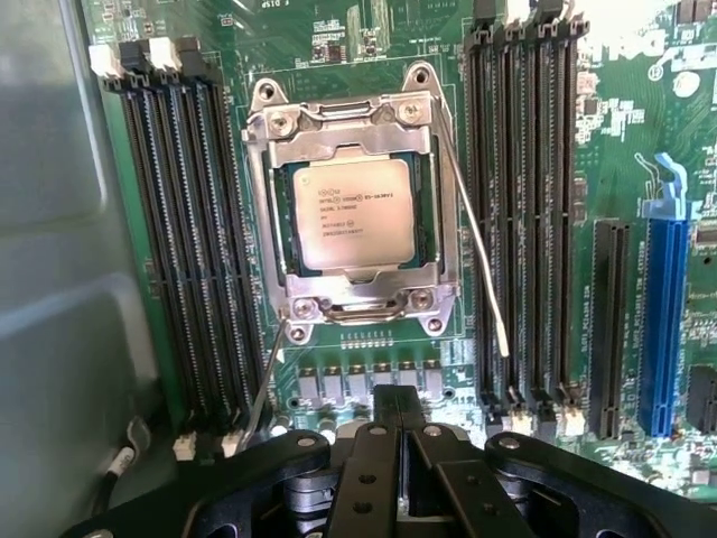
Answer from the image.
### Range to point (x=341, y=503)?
7.6 cm.

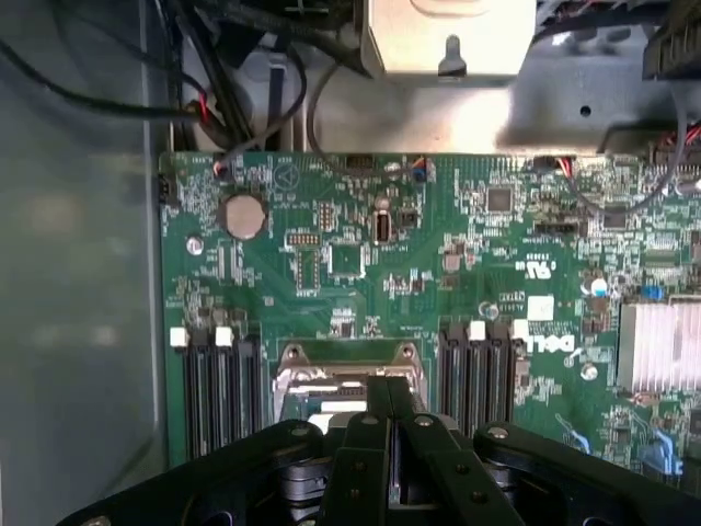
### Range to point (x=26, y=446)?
12.0 cm.

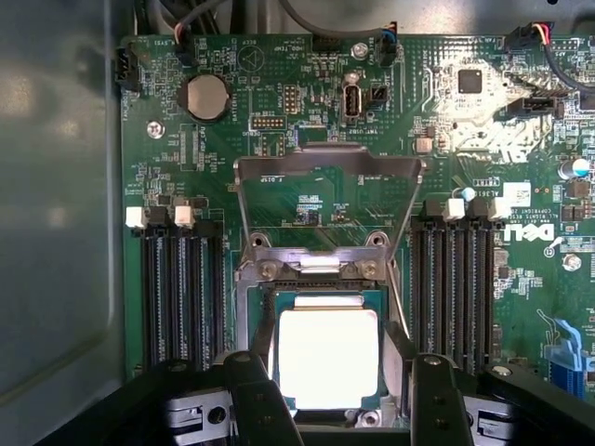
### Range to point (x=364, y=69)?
16.8 cm.

